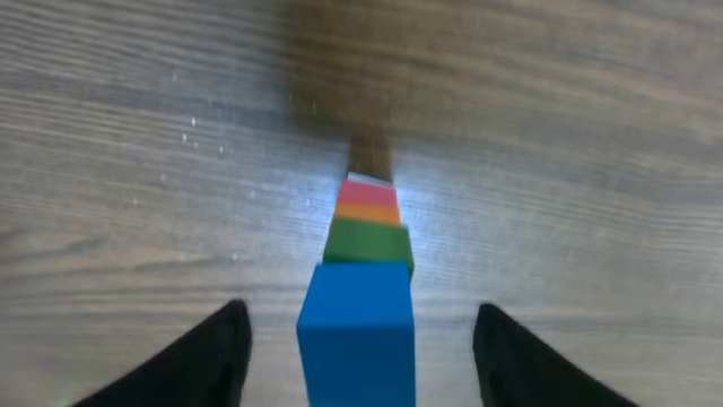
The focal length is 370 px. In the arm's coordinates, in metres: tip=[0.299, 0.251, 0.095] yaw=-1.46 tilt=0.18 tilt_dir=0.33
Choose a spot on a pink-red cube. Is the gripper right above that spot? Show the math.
Pink-red cube: at (369, 193)
Where the gripper would land: (360, 320)
Offset right in the picture ≈ -0.001 m
Offset up in the picture ≈ 0.012 m
Picture right, in the arm's axes = (cos(yaw), sin(yaw)) = (cos(-1.46), sin(-1.46)) = (0.111, -0.994)
Picture up, in the arm's axes = (-sin(yaw), cos(yaw)) = (0.994, 0.111)
Move = offset right * picture right + offset up * picture up = -0.001 * (0.111, -0.994) + 0.012 * (0.994, 0.111) = (0.012, 0.002) m
Target = tip + move = (0.299, 0.251) + (0.012, 0.002) = (0.311, 0.253) m
Distance to move = sqrt(0.012^2 + 0.002^2) = 0.012 m
Lined up (within 0.02 m)? 0.012 < 0.02, so yes
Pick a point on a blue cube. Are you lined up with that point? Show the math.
Blue cube: at (356, 338)
Where the gripper would land: (360, 320)
Offset right in the picture ≈ -0.001 m
Offset up in the picture ≈ 0.002 m
Picture right, in the arm's axes = (cos(yaw), sin(yaw)) = (cos(-1.46), sin(-1.46)) = (0.111, -0.994)
Picture up, in the arm's axes = (-sin(yaw), cos(yaw)) = (0.994, 0.111)
Move = offset right * picture right + offset up * picture up = -0.001 * (0.111, -0.994) + 0.002 * (0.994, 0.111) = (0.002, 0.001) m
Target = tip + move = (0.299, 0.251) + (0.002, 0.001) = (0.301, 0.252) m
Distance to move = sqrt(0.002^2 + 0.001^2) = 0.002 m
Lined up (within 0.02 m)? 0.002 < 0.02, so yes
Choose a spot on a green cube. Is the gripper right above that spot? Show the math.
Green cube: at (369, 242)
Where the gripper would land: (360, 320)
Offset right in the picture ≈ 0.001 m
Offset up in the picture ≈ 0.009 m
Picture right, in the arm's axes = (cos(yaw), sin(yaw)) = (cos(-1.46), sin(-1.46)) = (0.111, -0.994)
Picture up, in the arm's axes = (-sin(yaw), cos(yaw)) = (0.994, 0.111)
Move = offset right * picture right + offset up * picture up = 0.001 * (0.111, -0.994) + 0.009 * (0.994, 0.111) = (0.009, 0.000) m
Target = tip + move = (0.299, 0.251) + (0.009, 0.000) = (0.308, 0.251) m
Distance to move = sqrt(0.009^2 + 0.000^2) = 0.009 m
Lined up (within 0.02 m)? 0.009 < 0.02, so yes
